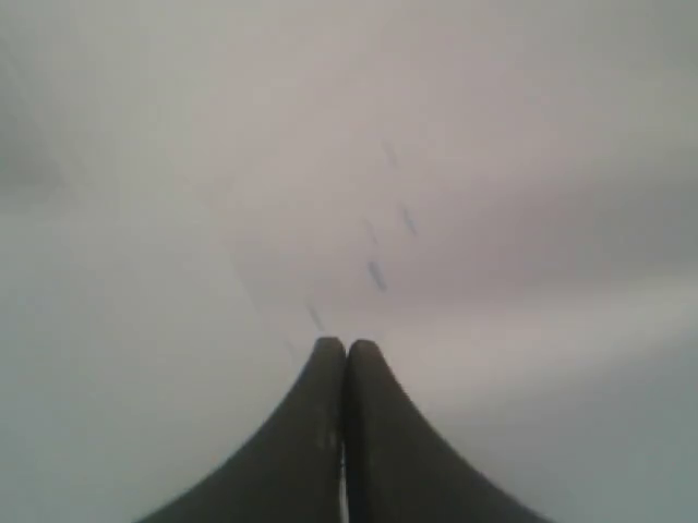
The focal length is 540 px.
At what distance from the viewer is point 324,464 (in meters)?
0.071

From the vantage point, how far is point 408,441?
78 mm

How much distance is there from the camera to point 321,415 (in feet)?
0.277

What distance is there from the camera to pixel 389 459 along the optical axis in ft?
0.239

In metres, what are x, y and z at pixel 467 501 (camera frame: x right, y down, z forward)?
(0.014, 0.030, 0.063)

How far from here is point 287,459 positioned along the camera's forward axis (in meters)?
0.072

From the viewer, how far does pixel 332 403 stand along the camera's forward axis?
3.51 inches

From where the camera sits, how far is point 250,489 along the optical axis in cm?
6.4

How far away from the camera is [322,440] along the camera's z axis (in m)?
0.078

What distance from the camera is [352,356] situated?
107 millimetres
